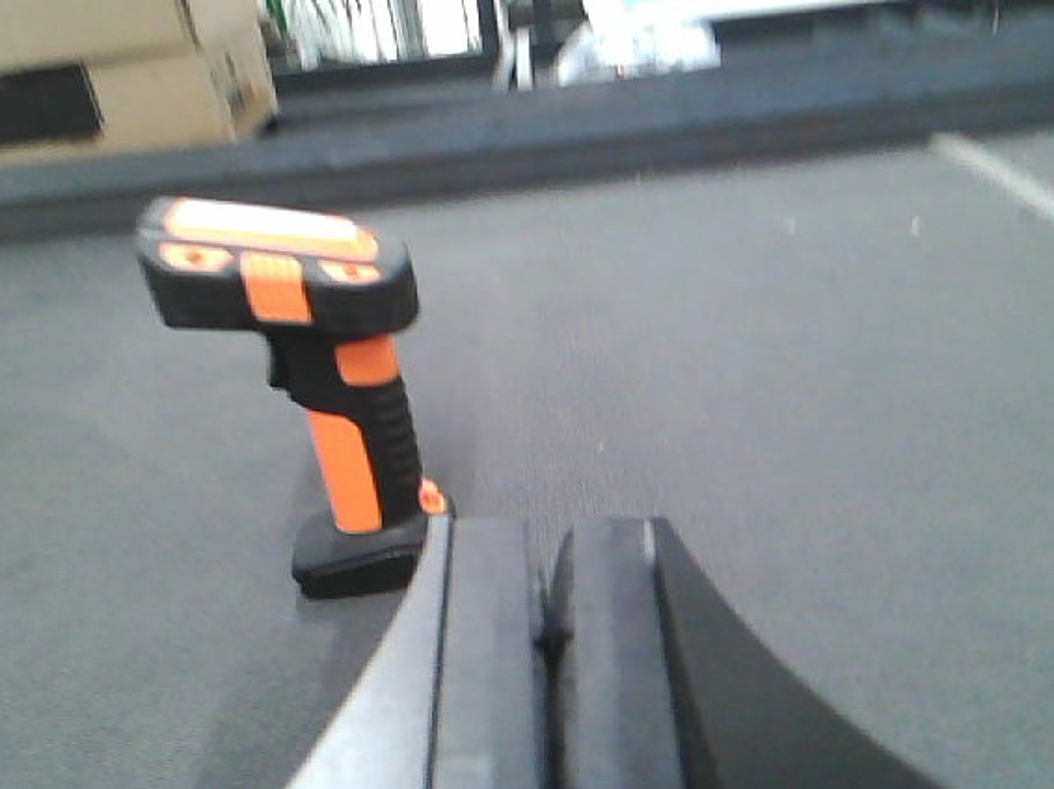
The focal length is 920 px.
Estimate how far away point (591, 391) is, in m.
0.560
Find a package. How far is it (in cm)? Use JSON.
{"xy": [196, 95], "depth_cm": 91.3}
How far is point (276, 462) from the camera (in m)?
0.531
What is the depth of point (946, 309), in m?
0.596
